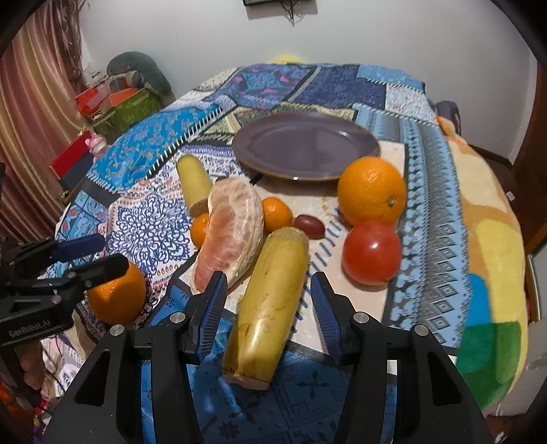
<question>Which object has the greater depth, point (419, 143) or point (442, 292)?</question>
<answer>Point (419, 143)</answer>
<question>Does point (151, 271) appear deeper in the image than point (443, 278)? (yes/no)</question>
<answer>Yes</answer>
<question>Estimate depth: point (151, 129).</question>
<answer>34 cm</answer>
<question>Is point (383, 229) nearer than 30 cm to the camera or not? (yes/no)</question>
<answer>Yes</answer>
<question>how far is point (151, 271) from point (383, 229) in real life</question>
<answer>20 cm</answer>
